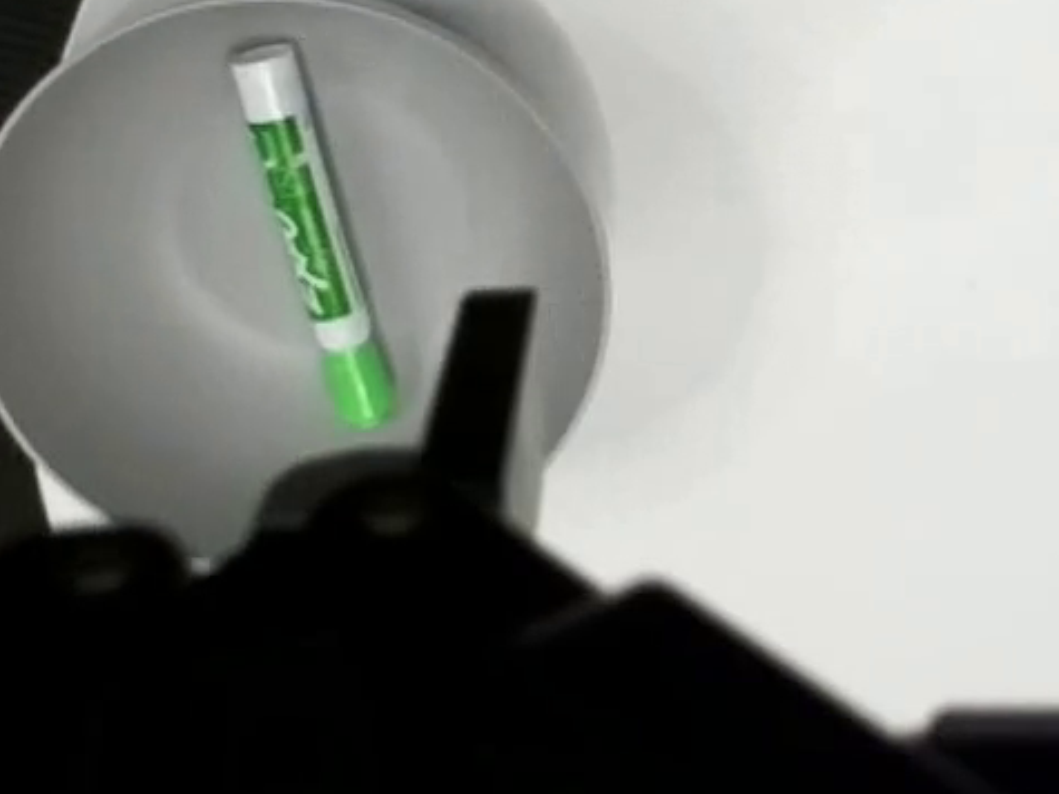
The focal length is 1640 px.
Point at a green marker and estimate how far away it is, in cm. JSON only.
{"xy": [264, 68], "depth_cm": 45.7}
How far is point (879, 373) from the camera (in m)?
0.529
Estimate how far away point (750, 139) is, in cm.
50.0
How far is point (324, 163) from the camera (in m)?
0.476
